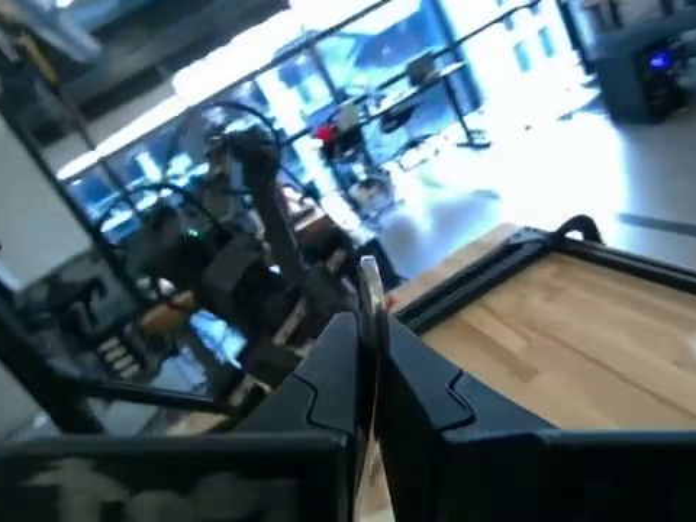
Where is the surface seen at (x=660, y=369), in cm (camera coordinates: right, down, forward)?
(30.4, 10.5, 47.1)

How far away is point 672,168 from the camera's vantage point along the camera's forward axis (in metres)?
2.46

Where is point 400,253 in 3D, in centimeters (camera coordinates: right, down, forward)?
(34.8, -5.3, 317.4)

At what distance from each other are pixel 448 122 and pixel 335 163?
116.4cm

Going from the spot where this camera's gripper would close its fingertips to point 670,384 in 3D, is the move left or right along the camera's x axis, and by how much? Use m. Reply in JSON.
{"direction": "right", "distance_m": 0.294}

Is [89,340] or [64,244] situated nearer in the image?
[89,340]

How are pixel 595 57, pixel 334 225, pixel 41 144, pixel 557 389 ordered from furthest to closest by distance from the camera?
pixel 41 144
pixel 595 57
pixel 557 389
pixel 334 225

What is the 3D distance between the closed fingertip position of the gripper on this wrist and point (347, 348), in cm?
2.5

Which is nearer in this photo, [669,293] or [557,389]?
[557,389]

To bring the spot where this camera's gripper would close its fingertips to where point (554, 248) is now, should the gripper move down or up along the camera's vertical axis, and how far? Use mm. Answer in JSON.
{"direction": "up", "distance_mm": 37}

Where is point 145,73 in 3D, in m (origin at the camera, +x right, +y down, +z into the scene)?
(-1.632, -1.513, 3.711)

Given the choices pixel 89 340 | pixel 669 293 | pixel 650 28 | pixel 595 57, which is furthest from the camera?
pixel 595 57

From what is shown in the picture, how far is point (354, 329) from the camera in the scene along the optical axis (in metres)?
0.10

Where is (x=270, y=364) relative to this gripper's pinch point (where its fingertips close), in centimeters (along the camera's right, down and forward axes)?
(-7.0, 6.7, 27.7)

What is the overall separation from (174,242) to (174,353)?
1496mm

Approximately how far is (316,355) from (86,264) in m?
2.00

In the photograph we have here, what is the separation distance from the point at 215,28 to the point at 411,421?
436.1cm

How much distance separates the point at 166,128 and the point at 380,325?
13.702ft

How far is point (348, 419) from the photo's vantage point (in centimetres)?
6.2

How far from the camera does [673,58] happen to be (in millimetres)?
2927

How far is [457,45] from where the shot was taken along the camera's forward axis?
4.26m

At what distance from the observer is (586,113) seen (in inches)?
148.66

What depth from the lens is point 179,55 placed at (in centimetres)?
376.7

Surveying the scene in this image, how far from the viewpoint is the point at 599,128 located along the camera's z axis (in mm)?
3427

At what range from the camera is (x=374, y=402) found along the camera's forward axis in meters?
0.09

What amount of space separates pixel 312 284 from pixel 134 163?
3.88 metres

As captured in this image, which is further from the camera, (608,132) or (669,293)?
(608,132)
